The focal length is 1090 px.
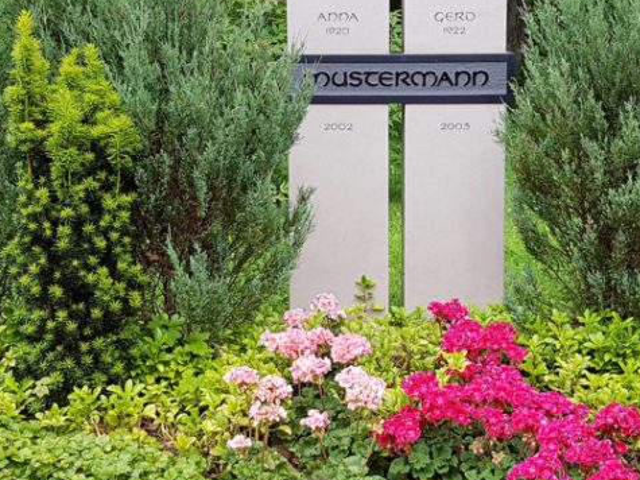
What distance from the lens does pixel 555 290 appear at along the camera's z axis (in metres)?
5.20

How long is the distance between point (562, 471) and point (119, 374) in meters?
1.99

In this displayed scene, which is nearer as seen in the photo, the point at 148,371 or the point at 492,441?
the point at 492,441

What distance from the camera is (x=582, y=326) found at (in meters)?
4.82

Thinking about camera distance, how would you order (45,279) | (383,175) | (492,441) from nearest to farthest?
1. (492,441)
2. (45,279)
3. (383,175)

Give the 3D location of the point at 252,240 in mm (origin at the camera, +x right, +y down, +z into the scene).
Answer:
(-303, 3, 4994)

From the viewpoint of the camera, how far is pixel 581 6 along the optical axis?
5002mm

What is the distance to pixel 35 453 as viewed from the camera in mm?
3865

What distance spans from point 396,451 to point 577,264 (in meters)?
1.56

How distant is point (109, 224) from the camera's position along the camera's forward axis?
4.52m

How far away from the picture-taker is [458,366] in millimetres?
4032

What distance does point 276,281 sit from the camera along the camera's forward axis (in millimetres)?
5008

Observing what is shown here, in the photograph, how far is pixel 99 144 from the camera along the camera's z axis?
4.57 meters

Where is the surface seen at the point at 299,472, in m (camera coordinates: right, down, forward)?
(-0.07, 0.82, 3.86)

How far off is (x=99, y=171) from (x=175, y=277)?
0.60 metres

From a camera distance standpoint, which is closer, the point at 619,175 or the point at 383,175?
the point at 619,175

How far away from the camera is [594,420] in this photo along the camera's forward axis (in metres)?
3.76

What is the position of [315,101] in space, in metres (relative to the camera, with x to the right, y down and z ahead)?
(-0.02, -0.70, 5.58)

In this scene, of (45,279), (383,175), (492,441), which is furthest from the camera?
(383,175)

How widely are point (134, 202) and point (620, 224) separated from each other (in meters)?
2.14

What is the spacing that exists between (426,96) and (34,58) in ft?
6.41

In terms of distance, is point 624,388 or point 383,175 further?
point 383,175

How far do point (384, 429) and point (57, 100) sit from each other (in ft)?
6.29
